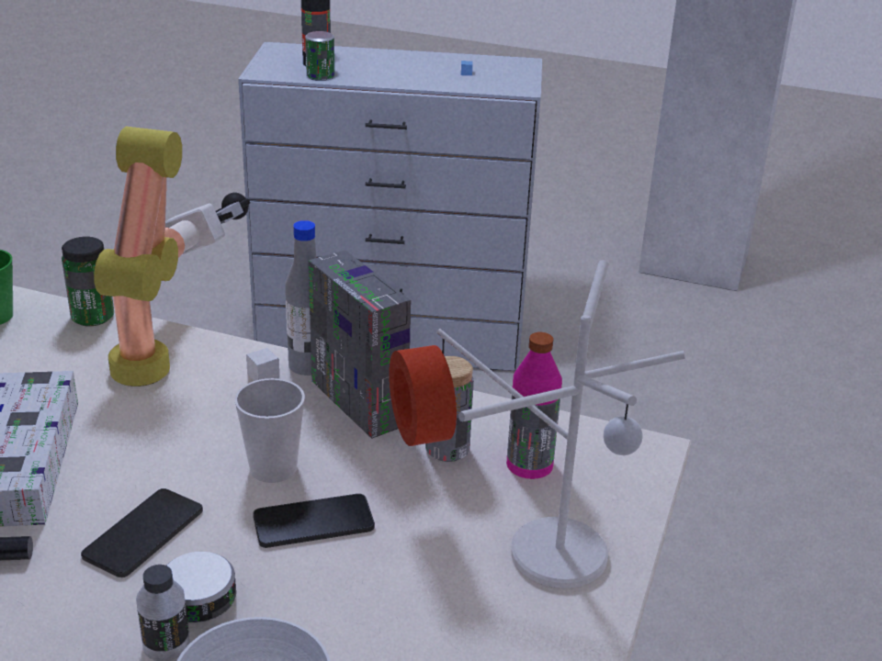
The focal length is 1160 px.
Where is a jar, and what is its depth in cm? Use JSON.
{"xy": [82, 282], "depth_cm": 175.8}
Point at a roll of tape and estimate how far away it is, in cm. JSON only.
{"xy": [424, 395], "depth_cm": 133.2}
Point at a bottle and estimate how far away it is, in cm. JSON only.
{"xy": [525, 426], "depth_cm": 147.8}
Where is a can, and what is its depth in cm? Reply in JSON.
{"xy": [205, 584], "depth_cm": 128.6}
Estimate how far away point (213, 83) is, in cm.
536.7
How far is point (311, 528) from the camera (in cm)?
141.1
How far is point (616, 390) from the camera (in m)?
1.174
